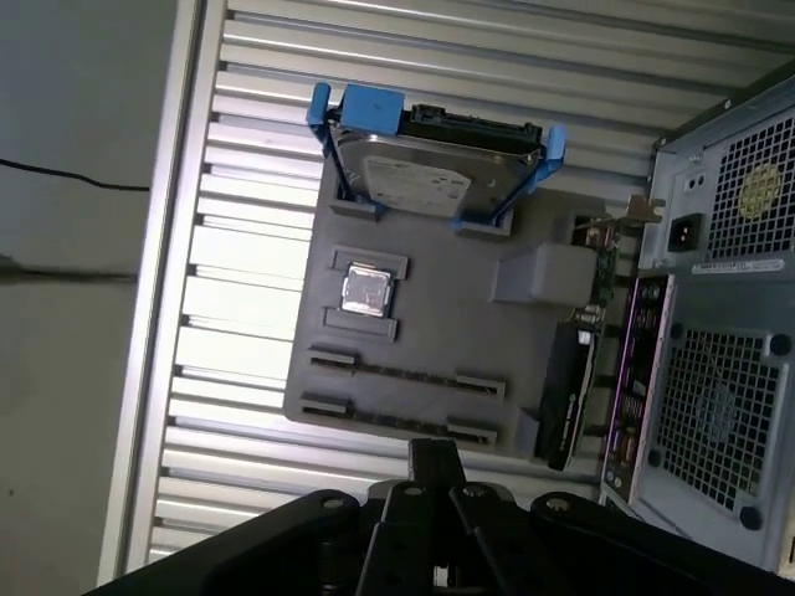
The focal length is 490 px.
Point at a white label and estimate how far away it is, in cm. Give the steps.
Pixel: (399, 185)
Endpoints: (365, 178), (463, 196)
Apparent size = sqrt((463 - 365)^2 + (196 - 178)^2) = 100 px
True size: about 5.9 cm
Distance = focal length * true size / apparent size = 490 * 5.9 / 100 = 28.9 cm
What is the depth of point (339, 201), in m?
0.33
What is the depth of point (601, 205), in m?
0.38
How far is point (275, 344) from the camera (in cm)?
37.6
